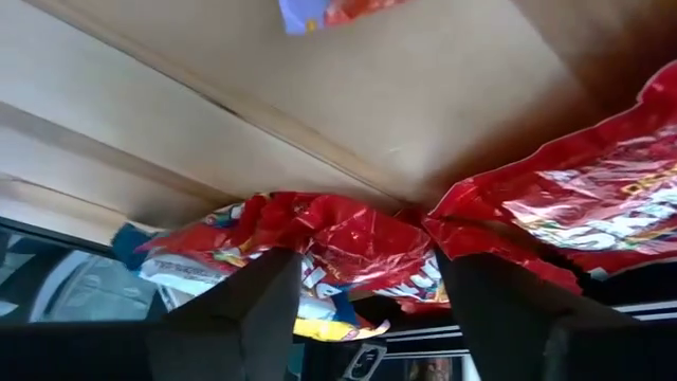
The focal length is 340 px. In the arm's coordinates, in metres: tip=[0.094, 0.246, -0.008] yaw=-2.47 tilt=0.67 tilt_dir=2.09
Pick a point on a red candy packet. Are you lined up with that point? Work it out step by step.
Red candy packet: pixel (349, 249)
Going straight down, the gripper lands at: (378, 248)
Gap right in the image ≈ -0.009 m
Gap up in the image ≈ 0.008 m
Image right, in the arm's axes = (cos(yaw), sin(yaw)) = (cos(-2.47), sin(-2.47)) = (-0.783, -0.622)
Image up, in the arm's axes = (-sin(yaw), cos(yaw)) = (0.622, -0.783)
Move = gap right * image right + gap up * image up = -0.009 * (-0.783, -0.622) + 0.008 * (0.622, -0.783) = (0.012, -0.001) m
Goal = tip + move = (0.094, 0.246) + (0.012, -0.001) = (0.106, 0.245) m
Distance to move = sqrt(0.012^2 + (-0.001)^2) = 0.012 m
Lined up (within 0.02 m)? 0.012 < 0.02, so yes
